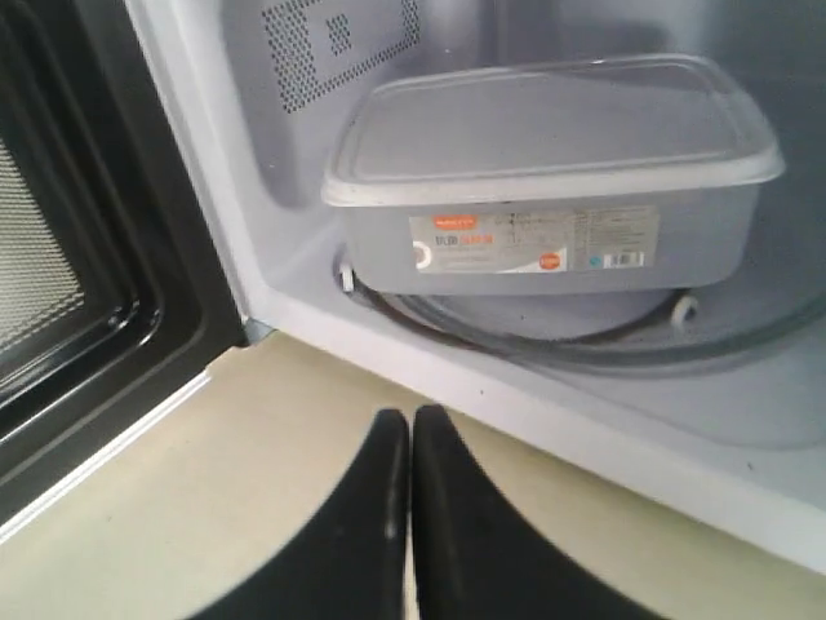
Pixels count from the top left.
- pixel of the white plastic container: (x=542, y=144)
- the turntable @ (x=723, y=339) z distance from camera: 26.9 centimeters
